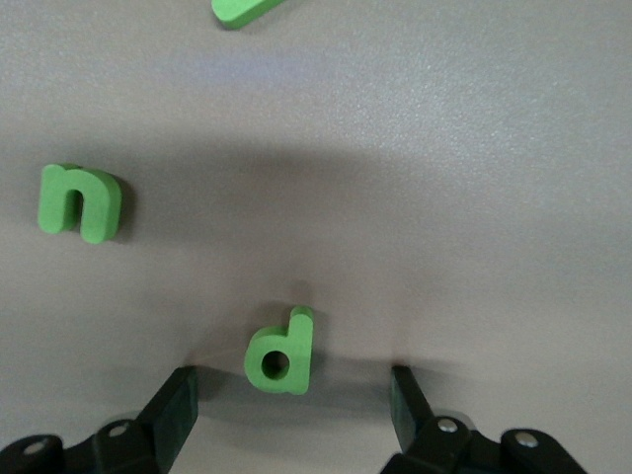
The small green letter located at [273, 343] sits 3.8 cm from the gripper's fingertips.
